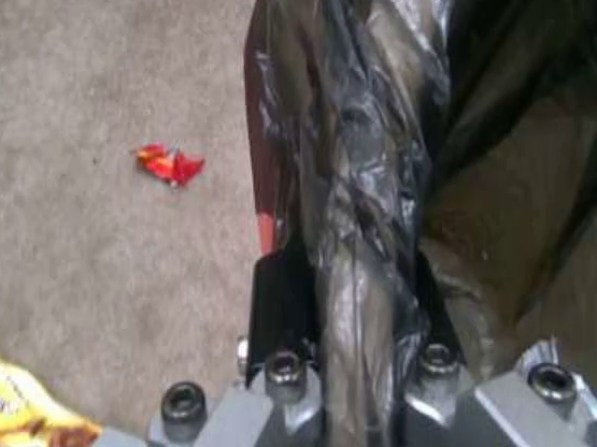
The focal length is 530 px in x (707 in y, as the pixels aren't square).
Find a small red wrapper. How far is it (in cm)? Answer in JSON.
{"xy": [159, 159], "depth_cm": 57.5}
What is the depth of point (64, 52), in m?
0.634
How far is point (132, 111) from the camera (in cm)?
61.5
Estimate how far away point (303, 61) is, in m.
0.138
